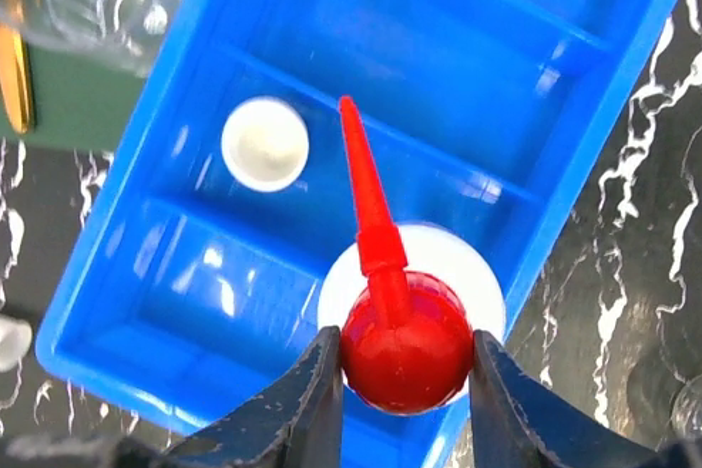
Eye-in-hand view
**Question:** Which way would a fan aimed from the white squeeze bottle located at x=372, y=204 at the small round lid located at x=265, y=142 push the air, left or right as seen by the camera? Return JSON.
**Answer:** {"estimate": "left"}

**Question:** If the lens is focused on the small round lid located at x=265, y=142, should I tell the photographer to turn the focus farther or nearer to sharpen the white squeeze bottle located at x=372, y=204? Return JSON.
**Answer:** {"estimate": "nearer"}

**Question:** Which direction word would guide someone correctly about where the white squeeze bottle located at x=372, y=204 is relative to the small round lid located at x=265, y=142, right or left? Return JSON.
**Answer:** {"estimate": "right"}

**Question:** A gripper starting at the camera moves straight at a fixed speed. Which of the small round lid located at x=265, y=142 or the white squeeze bottle located at x=372, y=204 takes more time to reach? Return JSON.
**Answer:** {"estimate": "the small round lid"}

